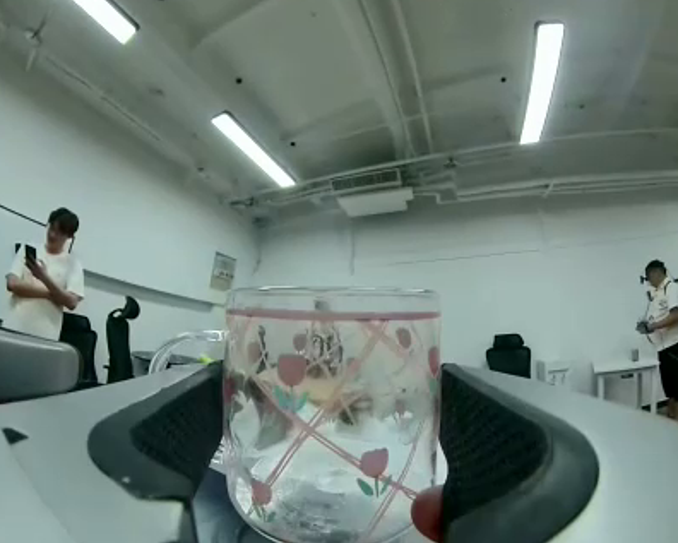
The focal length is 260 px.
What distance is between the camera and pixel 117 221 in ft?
7.821

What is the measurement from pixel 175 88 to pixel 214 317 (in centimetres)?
316.2

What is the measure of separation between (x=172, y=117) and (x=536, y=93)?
3734 mm

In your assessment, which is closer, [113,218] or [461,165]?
[113,218]

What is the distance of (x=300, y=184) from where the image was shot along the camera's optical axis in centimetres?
309.9

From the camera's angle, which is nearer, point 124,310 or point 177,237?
point 124,310

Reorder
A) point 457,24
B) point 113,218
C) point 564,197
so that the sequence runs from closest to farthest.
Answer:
point 457,24
point 113,218
point 564,197

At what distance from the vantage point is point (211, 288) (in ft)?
12.174

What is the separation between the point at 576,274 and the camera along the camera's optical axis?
2.585 m

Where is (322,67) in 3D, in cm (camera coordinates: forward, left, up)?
(209.2, 15.6, 198.8)

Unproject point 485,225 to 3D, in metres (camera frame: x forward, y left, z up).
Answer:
(3.185, -1.969, 0.589)

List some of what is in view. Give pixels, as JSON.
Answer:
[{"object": "cup", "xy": [329, 401]}]

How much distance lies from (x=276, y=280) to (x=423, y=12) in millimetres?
4029

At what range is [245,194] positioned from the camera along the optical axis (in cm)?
374.3

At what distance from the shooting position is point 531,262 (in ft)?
9.346

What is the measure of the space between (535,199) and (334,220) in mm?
2988

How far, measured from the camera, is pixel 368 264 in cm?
370.8

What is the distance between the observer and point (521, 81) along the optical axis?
6.836 feet
